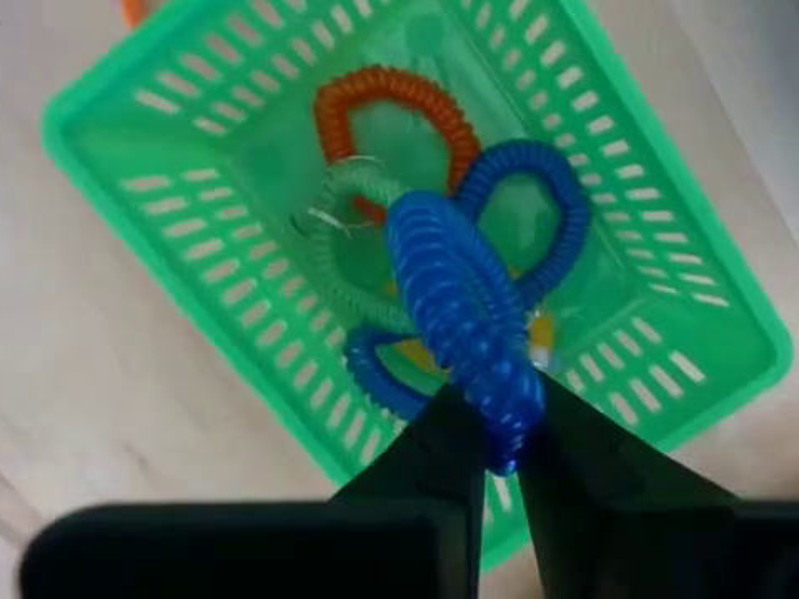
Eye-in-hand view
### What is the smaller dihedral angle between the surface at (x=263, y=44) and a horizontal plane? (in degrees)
80

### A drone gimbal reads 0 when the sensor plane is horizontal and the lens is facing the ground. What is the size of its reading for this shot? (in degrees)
13

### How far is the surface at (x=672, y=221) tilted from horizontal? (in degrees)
82

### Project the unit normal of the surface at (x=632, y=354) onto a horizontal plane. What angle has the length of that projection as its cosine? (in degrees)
13

